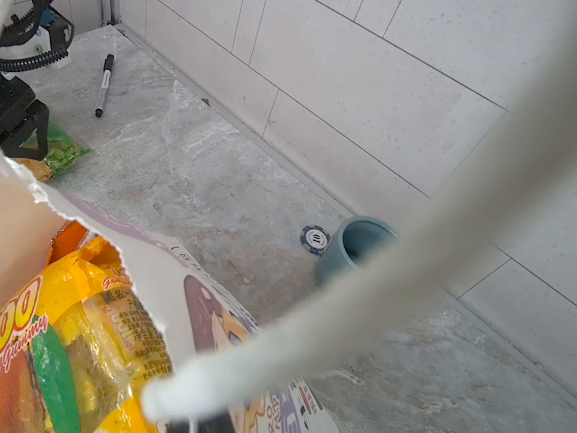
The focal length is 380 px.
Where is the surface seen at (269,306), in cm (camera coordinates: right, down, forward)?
(-2.5, 9.3, 43.2)

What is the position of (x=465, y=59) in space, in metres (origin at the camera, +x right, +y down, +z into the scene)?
(0.164, -0.144, 0.414)

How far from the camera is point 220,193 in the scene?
500 millimetres

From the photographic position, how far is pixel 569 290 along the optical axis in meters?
0.473

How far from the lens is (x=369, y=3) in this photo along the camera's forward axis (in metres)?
0.432

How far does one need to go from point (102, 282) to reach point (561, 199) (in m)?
0.428

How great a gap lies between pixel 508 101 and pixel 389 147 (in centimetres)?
12.5

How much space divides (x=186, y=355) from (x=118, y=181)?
40.5 cm

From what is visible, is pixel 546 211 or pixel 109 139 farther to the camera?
pixel 109 139

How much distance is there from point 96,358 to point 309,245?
1.145ft

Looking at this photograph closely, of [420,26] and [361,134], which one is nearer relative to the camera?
[420,26]

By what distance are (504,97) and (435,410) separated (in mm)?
293

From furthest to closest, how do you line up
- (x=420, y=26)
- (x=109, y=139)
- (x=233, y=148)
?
(x=233, y=148), (x=109, y=139), (x=420, y=26)

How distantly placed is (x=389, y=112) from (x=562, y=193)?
0.567 ft

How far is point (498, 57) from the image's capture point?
1.308ft

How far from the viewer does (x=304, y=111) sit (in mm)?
549

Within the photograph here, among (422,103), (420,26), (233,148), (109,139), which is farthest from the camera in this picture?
(233,148)

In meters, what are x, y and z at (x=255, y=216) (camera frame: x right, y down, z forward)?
(-0.048, 0.000, 0.497)

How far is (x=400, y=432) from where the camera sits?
0.409m

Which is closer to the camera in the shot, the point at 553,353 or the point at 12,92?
the point at 12,92

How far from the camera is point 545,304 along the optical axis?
49.5 centimetres

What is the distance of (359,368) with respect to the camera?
1.414 feet

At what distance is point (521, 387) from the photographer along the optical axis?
0.486 m
